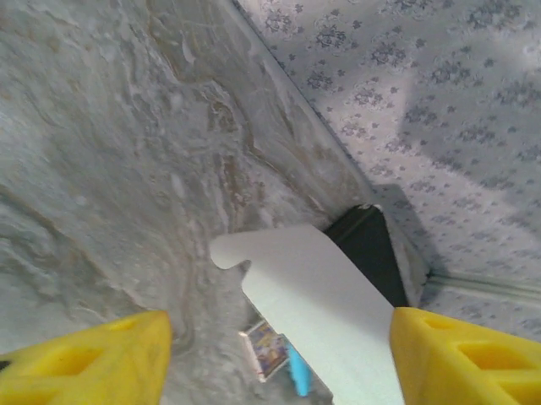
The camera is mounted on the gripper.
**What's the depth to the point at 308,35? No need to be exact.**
That's 0.50 m.

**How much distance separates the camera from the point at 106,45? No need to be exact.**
Looks like 0.38 m.

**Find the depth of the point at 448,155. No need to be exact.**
Somewhere near 0.56 m.

